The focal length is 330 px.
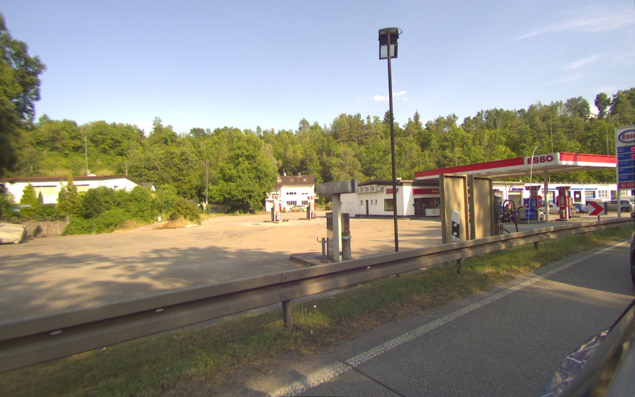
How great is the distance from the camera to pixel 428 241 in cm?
1560

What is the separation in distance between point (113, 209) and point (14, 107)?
24594mm

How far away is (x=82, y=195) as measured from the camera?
138 feet

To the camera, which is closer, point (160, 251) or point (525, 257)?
point (525, 257)

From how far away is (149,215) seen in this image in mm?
46791

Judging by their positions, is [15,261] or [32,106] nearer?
[15,261]

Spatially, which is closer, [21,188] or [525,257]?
[525,257]

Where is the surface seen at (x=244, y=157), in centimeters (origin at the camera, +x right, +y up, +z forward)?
(-1452, 763, 6943)

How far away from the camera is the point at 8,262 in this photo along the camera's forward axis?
12.4 m

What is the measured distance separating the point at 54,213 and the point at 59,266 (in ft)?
115

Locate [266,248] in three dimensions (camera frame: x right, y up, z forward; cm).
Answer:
(-209, -232, 1472)

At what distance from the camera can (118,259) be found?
1246 centimetres

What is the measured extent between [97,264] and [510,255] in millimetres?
12761

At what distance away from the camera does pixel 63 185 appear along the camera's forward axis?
39548 mm

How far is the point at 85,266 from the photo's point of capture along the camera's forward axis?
11193 mm

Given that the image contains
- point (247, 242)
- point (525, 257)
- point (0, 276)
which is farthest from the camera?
point (247, 242)

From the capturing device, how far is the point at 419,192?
126 feet

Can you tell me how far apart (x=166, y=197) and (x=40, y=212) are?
64.7ft

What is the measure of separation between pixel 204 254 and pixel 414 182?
3019 centimetres

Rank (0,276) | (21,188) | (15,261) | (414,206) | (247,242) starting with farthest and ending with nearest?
1. (21,188)
2. (414,206)
3. (247,242)
4. (15,261)
5. (0,276)

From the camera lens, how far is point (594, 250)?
357 inches

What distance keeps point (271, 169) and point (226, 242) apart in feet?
177

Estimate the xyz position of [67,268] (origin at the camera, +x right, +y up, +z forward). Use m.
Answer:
(-8.14, -2.33, 10.87)
